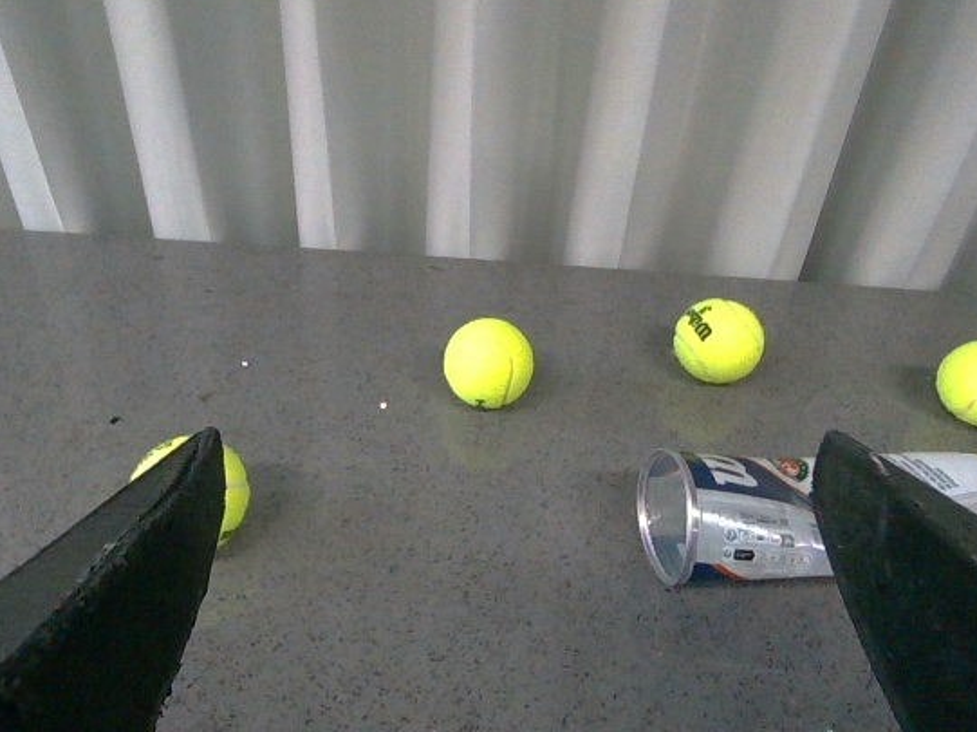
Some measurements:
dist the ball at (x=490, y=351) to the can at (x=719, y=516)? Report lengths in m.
Measured in 3D, the distance from the ball at (x=490, y=351) to the can at (x=719, y=516) is 0.196 m.
